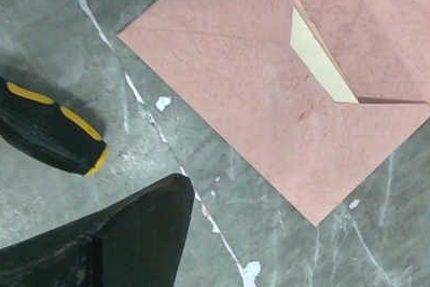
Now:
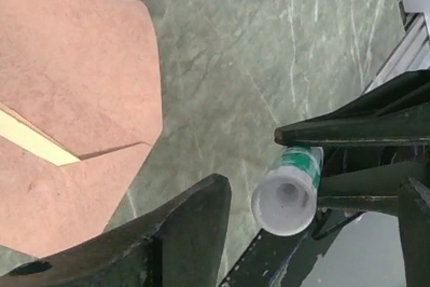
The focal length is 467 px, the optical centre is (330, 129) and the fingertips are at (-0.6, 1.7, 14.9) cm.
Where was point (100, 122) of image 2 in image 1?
[392, 64]
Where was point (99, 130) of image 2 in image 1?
[388, 73]
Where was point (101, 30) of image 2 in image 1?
out of view
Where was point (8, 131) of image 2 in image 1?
[301, 45]
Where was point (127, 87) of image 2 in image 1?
out of view
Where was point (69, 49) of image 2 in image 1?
out of view
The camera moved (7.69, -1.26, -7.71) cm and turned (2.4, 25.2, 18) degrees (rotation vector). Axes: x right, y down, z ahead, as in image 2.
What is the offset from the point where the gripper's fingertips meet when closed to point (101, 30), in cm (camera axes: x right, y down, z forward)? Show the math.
Same point in image 1: out of view, so can't triangulate
Depth ≈ 32.4 cm
Right of the camera = (x − centre x) × depth ÷ focal length = (101 − 330) × 32.4 ÷ 467 = -15.9 cm
Down from the camera = (y − centre y) × depth ÷ focal length = (30 − 129) × 32.4 ÷ 467 = -6.9 cm
Offset = (right, down, depth) − fingertips = (-15.9, -6.9, 32.4) − (-0.6, 1.7, 14.9) = (-15.3, -8.6, 17.5) cm
Between the fingers? no
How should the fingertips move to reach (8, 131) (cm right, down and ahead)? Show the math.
Same point in image 1: (301, 45)
Lens distortion: too large to triangulate
Depth ≈ 29.8 cm
Right of the camera ≈ -20.9 cm
Down from the camera ≈ 0.1 cm
Offset = (right, down, depth) − fingertips = (-20.9, 0.1, 29.8) − (-0.6, 1.7, 14.9) = (-20.3, -1.6, 14.9) cm
Between the fingers? no
